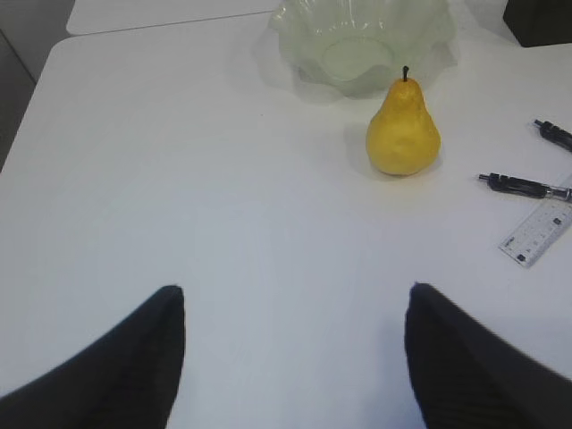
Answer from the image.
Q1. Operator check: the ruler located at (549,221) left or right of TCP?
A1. I'm going with right.

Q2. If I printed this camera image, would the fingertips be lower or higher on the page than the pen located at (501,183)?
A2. In the camera image, the fingertips appear lower than the pen located at (501,183).

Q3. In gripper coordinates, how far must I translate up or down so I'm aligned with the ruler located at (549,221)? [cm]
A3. Move the gripper 8.7 centimetres down.

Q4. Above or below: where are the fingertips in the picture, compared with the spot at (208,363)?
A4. The fingertips appear above the spot at (208,363) in the picture.

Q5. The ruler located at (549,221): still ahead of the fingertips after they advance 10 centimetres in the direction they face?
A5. yes

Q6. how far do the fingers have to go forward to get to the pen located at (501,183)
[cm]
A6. Something like 29.8 centimetres.

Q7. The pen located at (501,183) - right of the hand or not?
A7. yes

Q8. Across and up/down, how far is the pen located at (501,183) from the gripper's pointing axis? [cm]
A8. The gripper should go 20.0 centimetres right and 6.3 centimetres down.

